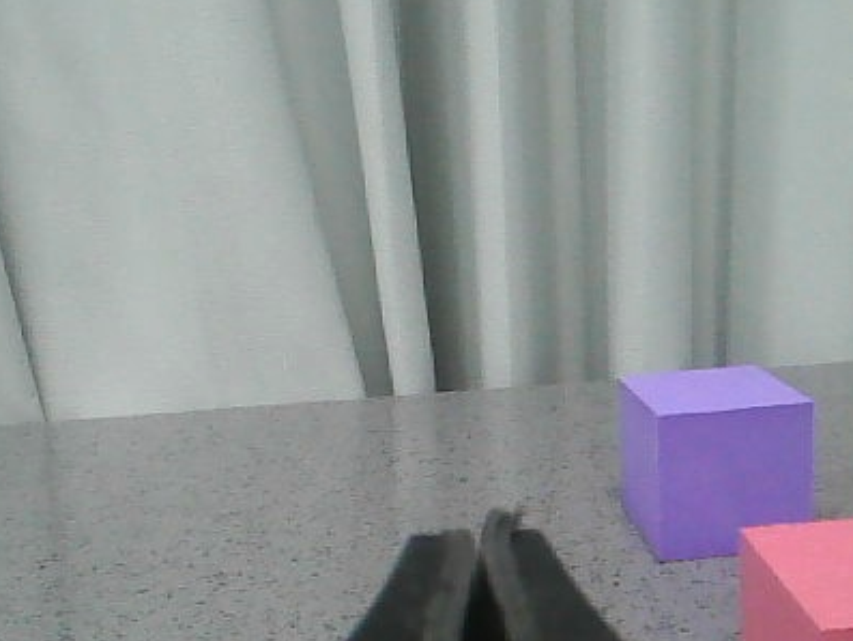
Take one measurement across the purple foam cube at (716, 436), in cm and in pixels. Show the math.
Real span: about 8.0 cm
Edge pixels: (714, 369), (722, 556)
Span in pixels = sqrt((722 - 714)^2 + (556 - 369)^2) = 187 px
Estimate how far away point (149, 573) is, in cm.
42.7
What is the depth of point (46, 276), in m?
0.644
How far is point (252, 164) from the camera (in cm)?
62.9
